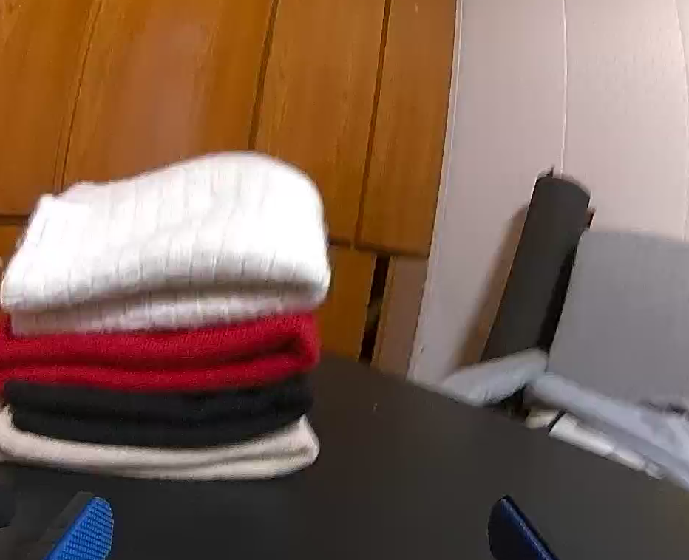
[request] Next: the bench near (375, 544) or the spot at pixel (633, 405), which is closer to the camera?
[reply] The bench near (375, 544).
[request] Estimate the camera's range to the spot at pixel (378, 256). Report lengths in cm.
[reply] Roughly 126.6 cm.
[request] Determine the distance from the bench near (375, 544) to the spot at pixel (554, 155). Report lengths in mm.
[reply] Roughly 1393 mm.
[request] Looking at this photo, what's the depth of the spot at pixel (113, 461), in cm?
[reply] Roughly 22.1 cm.
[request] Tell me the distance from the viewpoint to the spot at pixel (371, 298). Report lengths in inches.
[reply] Roughly 49.7 in.
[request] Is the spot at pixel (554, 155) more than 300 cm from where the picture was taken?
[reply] No.
